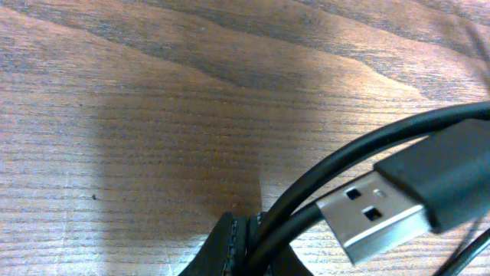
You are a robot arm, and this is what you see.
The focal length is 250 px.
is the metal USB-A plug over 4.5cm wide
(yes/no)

no

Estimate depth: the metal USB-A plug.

Estimated at 5.8cm.

